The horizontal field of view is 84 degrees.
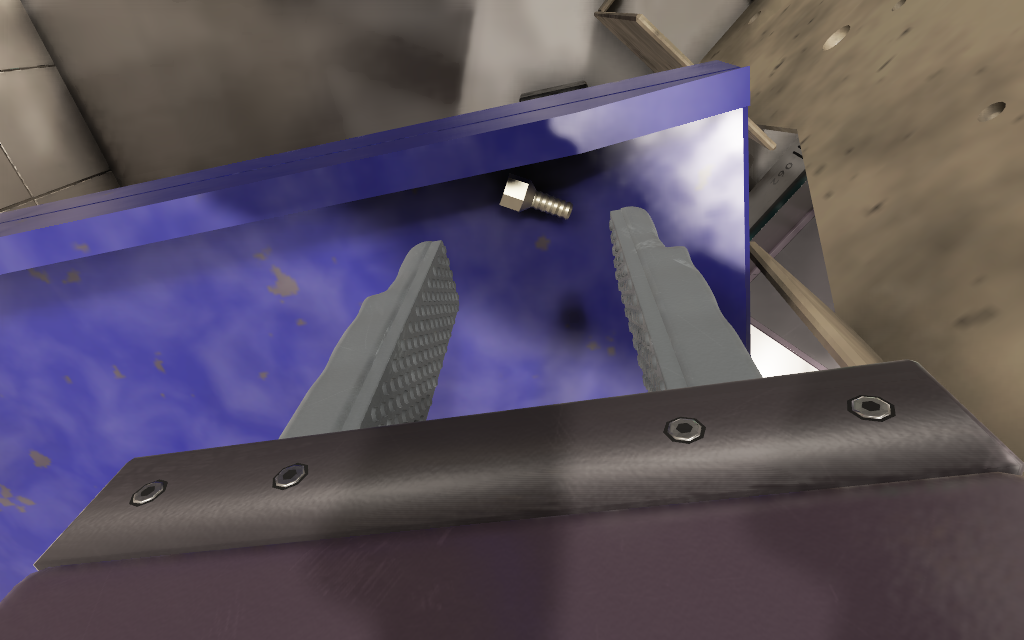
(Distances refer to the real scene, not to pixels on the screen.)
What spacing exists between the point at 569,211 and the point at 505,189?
29 mm

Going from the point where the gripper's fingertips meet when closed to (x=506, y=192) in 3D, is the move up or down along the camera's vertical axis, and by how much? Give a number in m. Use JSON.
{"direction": "up", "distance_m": 0.034}

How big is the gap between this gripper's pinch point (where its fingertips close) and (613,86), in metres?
0.11

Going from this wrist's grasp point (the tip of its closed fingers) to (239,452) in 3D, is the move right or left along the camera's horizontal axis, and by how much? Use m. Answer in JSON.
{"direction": "left", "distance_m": 0.045}

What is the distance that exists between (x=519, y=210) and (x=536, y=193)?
0.033ft

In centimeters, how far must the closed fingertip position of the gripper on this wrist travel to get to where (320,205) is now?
9.7

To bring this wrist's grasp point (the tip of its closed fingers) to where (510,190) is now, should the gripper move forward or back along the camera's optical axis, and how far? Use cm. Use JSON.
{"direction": "forward", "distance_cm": 5.3}

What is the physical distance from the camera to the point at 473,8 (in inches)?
38.40

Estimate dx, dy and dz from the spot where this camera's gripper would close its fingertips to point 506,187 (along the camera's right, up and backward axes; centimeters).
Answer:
(-0.8, 3.6, -5.3)

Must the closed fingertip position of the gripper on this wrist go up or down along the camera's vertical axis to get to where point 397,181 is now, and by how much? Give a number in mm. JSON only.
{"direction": "up", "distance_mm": 35}

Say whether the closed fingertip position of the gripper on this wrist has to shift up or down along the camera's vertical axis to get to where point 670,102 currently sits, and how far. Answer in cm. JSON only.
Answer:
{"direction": "up", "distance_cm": 6.4}

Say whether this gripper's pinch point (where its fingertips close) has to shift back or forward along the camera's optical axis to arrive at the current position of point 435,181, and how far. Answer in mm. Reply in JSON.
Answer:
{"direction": "forward", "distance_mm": 38}

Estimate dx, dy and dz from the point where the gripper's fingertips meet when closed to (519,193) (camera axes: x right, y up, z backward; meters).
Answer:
(-0.003, 0.033, -0.053)

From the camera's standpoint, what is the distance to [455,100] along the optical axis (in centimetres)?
104.8

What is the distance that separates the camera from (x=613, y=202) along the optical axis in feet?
0.83

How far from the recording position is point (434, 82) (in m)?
1.03

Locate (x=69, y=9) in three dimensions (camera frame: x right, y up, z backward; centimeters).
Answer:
(-78.1, 54.8, -100.5)

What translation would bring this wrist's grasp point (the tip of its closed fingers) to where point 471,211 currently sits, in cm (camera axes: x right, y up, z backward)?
(-2.4, 2.9, -7.2)

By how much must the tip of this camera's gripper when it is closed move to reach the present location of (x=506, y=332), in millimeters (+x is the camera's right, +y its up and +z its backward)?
(-9, -26, -102)
